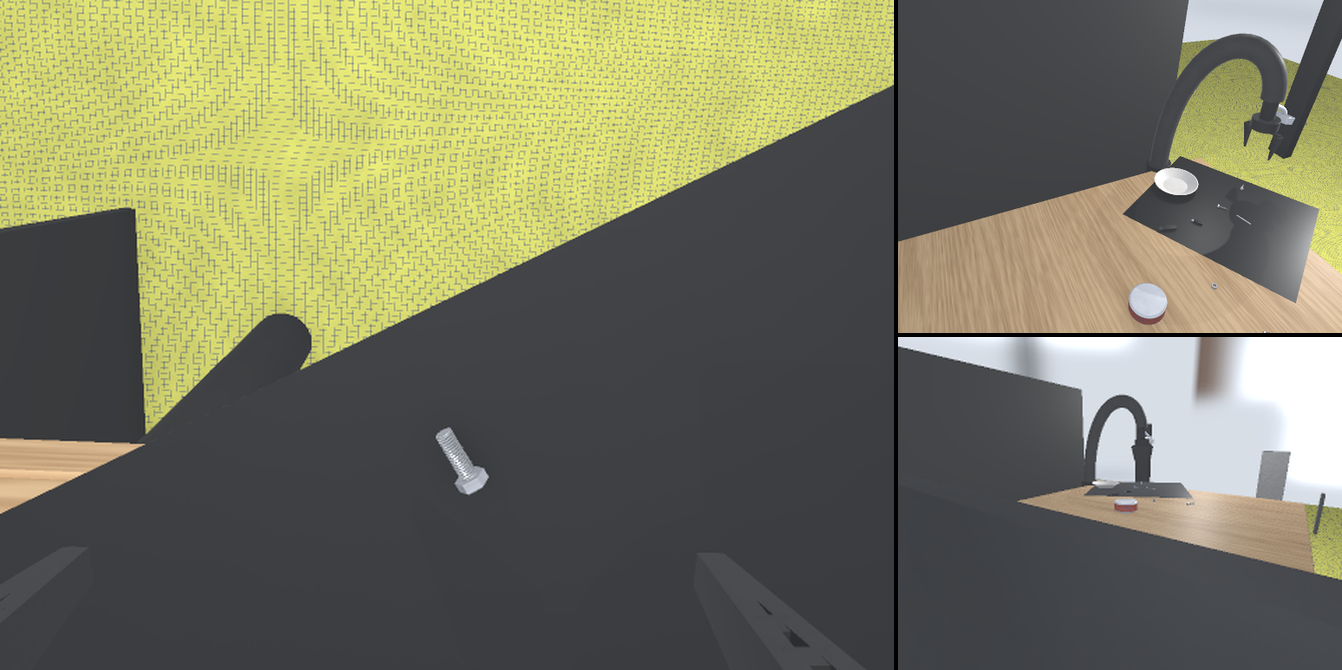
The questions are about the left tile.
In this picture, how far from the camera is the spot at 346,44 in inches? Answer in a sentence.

The spot at 346,44 has a depth from the camera of 40.9 inches.

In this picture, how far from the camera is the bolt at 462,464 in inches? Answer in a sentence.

The bolt at 462,464 has a depth from the camera of 9.4 inches.

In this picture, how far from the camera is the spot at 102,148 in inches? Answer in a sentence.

The spot at 102,148 has a depth from the camera of 42.0 inches.

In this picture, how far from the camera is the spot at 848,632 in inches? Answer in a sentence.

The spot at 848,632 has a depth from the camera of 10.4 inches.

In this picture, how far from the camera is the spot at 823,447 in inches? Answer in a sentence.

The spot at 823,447 has a depth from the camera of 9.7 inches.

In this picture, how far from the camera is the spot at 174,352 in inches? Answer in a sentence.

The spot at 174,352 has a depth from the camera of 44.9 inches.

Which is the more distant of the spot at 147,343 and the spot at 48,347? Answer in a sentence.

Comparing the spot at 48,347 and the spot at 147,343, the more distant object is the spot at 147,343.

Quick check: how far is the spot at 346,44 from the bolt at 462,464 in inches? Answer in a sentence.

Measured point to point, the spot at 346,44 and the bolt at 462,464 are 36.6 inches apart.

